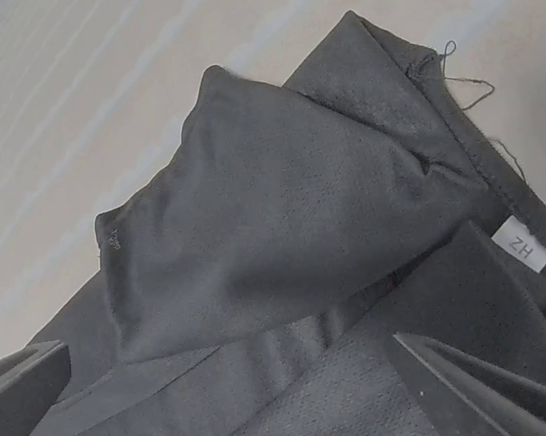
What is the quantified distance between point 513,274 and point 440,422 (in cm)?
6.1

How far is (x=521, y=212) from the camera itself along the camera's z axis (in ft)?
0.371

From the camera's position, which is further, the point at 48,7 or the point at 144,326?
the point at 48,7

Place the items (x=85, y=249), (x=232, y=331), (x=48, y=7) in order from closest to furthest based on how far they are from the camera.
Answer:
(x=232, y=331), (x=85, y=249), (x=48, y=7)

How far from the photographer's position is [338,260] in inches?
5.55

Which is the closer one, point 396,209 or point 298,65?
point 396,209

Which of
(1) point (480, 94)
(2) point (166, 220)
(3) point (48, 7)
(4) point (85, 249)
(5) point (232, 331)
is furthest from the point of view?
(3) point (48, 7)

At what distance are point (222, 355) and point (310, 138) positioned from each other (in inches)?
4.40

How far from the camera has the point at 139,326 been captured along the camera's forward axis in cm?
18.5

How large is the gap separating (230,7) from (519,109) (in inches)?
6.82

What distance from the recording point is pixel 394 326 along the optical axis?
0.429 ft

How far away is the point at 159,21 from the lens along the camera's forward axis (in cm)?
23.6

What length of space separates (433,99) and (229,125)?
99mm

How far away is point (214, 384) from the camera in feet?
0.560

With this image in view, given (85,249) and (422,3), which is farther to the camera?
(85,249)

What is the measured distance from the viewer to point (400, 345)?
9.4cm

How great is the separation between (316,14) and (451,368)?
0.167 metres

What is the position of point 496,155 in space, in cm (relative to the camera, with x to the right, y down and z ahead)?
(8.3, -2.1, 11.9)

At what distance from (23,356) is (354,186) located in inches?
4.86

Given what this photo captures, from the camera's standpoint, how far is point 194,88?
8.06 inches

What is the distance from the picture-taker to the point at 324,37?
0.531 ft

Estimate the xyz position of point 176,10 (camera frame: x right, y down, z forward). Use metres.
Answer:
(-0.069, -0.154, 0.226)

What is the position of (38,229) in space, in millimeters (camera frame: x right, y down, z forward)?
(-236, 18, 308)
